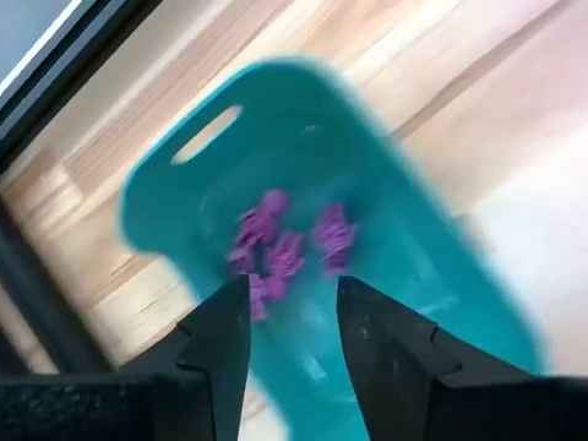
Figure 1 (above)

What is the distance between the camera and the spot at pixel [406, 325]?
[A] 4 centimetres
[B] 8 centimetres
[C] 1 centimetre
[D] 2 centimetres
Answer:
[B] 8 centimetres
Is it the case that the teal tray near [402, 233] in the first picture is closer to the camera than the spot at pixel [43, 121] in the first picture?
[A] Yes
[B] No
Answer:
[A] Yes
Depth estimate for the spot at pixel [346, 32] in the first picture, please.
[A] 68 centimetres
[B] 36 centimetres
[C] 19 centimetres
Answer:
[C] 19 centimetres
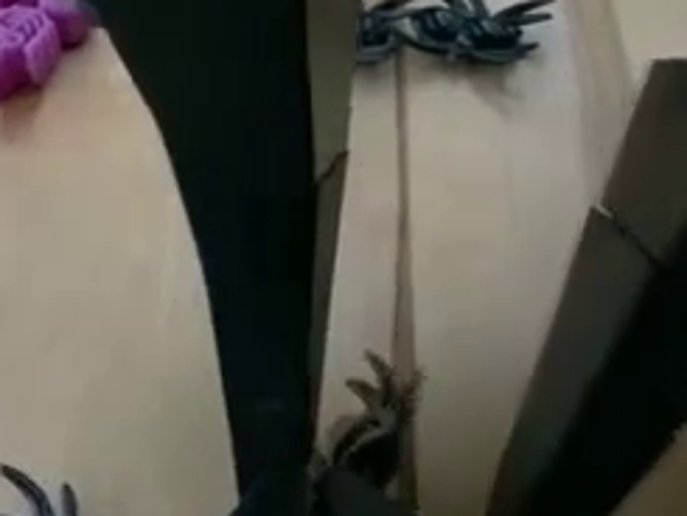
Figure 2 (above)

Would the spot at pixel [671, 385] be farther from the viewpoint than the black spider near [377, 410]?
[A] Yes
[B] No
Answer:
[B] No
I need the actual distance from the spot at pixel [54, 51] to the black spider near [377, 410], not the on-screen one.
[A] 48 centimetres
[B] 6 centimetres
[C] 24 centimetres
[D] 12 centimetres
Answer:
[D] 12 centimetres
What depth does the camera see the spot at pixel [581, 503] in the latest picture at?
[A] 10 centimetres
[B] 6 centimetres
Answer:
[A] 10 centimetres
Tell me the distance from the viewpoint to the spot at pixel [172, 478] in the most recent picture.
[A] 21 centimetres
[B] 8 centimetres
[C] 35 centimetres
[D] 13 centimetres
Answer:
[D] 13 centimetres
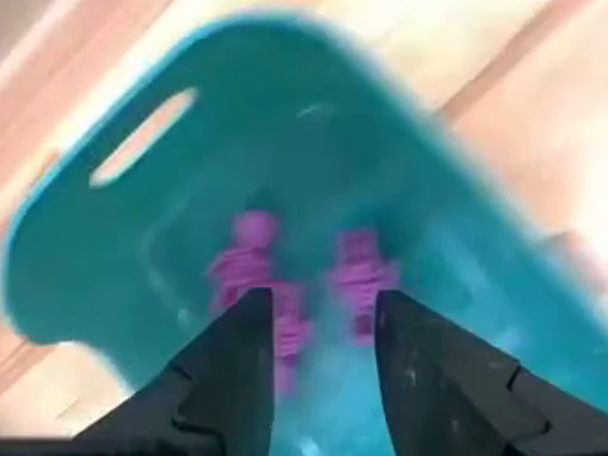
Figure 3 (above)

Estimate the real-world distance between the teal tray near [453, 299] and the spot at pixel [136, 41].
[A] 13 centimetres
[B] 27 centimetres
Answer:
[A] 13 centimetres
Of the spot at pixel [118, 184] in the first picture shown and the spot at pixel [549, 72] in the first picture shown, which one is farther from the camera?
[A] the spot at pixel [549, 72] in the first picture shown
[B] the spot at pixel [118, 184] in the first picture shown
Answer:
[B] the spot at pixel [118, 184] in the first picture shown
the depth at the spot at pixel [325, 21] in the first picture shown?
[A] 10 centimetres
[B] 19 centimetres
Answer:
[B] 19 centimetres
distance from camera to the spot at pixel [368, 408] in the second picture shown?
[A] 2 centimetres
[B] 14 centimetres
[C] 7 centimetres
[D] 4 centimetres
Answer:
[B] 14 centimetres
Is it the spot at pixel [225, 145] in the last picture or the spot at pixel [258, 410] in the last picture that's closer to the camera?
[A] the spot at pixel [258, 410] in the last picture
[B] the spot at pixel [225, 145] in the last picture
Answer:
[A] the spot at pixel [258, 410] in the last picture
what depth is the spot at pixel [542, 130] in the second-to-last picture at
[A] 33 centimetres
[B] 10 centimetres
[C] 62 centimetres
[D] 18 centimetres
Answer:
[D] 18 centimetres
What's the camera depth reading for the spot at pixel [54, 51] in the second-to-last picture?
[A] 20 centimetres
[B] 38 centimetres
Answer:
[A] 20 centimetres
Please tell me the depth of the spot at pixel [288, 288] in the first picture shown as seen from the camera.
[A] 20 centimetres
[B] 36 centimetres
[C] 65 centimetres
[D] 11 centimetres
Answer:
[A] 20 centimetres
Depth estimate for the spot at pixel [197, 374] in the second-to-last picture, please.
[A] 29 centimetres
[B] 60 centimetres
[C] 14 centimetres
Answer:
[C] 14 centimetres
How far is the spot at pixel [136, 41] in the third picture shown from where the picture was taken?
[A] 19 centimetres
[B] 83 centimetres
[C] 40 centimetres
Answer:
[A] 19 centimetres
